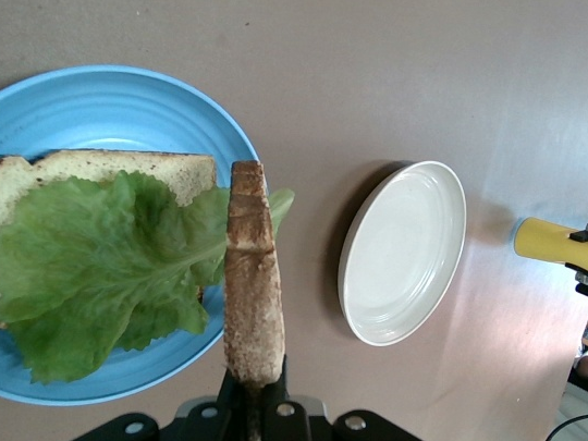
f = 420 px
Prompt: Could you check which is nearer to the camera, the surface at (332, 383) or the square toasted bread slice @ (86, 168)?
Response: the square toasted bread slice @ (86, 168)

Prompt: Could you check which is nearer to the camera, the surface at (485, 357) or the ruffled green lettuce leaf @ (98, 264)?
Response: the ruffled green lettuce leaf @ (98, 264)

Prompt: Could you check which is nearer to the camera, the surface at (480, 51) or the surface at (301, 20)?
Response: the surface at (301, 20)

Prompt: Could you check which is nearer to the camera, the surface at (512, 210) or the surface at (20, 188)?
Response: the surface at (20, 188)

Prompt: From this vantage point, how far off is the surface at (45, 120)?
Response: 21.4 centimeters

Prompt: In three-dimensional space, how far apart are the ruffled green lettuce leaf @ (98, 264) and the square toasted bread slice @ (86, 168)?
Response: 5.3 centimeters

